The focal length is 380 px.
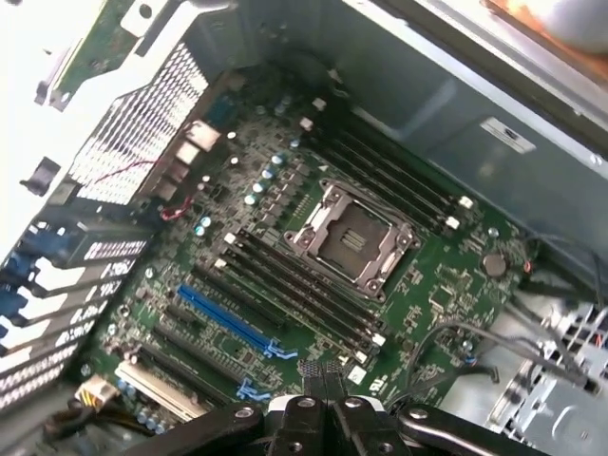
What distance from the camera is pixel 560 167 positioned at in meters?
0.214

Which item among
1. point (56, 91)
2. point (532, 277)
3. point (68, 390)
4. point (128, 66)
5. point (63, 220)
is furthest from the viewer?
point (532, 277)

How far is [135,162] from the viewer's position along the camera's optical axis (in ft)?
0.856

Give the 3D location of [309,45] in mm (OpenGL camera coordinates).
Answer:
(4, 133, -265)

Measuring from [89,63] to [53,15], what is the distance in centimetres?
9.1

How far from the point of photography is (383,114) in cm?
30.5

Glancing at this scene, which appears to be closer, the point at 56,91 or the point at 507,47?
the point at 56,91

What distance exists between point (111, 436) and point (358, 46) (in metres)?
0.346

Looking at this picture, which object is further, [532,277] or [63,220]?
[532,277]

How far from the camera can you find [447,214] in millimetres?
321

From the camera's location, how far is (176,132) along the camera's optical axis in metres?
0.291

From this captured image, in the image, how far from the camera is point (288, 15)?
0.801 ft

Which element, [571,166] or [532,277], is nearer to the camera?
[571,166]

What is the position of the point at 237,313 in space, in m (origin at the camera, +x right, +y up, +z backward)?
(-0.058, -0.070, -0.326)

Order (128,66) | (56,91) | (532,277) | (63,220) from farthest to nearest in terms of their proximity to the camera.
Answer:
(532,277) → (56,91) → (63,220) → (128,66)

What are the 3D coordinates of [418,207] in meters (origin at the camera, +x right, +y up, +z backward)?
(0.100, 0.022, -0.325)

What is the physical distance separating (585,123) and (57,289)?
30.3 centimetres

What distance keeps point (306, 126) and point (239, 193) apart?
3.17 inches

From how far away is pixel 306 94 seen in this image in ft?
1.080

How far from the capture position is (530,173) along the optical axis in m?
0.240

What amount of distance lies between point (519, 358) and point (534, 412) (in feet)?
0.331

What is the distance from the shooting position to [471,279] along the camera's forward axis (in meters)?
0.329

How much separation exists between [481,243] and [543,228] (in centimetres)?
4.9
